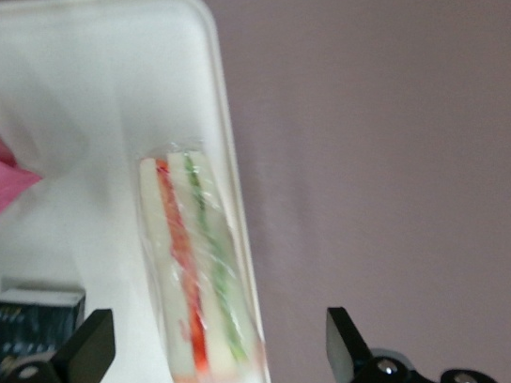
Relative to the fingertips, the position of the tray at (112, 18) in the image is higher.
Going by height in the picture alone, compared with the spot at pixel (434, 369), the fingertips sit higher.
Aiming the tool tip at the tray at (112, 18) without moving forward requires 3.3 inches left and 6.2 inches up.
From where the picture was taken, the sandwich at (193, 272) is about 8.8 inches away.
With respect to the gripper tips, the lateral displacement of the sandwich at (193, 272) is 0.9 inches left.
